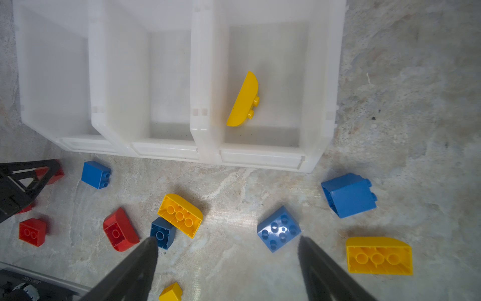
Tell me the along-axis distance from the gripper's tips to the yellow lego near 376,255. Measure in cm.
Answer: The yellow lego near 376,255 is 6.6 cm ahead.
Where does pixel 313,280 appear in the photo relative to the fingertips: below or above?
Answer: In the photo, pixel 313,280 is below the fingertips.
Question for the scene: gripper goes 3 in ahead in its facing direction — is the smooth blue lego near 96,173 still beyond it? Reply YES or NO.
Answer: YES
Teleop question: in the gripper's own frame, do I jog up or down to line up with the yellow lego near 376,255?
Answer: To aim directly at the yellow lego near 376,255, the end effector must shift, in its own frame, down.
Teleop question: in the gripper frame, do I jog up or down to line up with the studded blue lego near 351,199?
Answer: Move the gripper down.
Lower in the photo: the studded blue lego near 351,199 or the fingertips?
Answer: The fingertips are lower in the photo.
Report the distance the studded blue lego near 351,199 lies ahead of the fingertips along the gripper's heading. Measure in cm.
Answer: Around 8.4 cm forward.
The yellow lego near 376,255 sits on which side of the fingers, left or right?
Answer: Easy: right.
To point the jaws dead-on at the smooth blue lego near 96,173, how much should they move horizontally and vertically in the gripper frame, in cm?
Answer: It's 22.4 cm to the left and 6.7 cm down in the gripper's frame.
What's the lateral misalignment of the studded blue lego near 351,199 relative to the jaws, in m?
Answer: 0.133 m to the right or so.
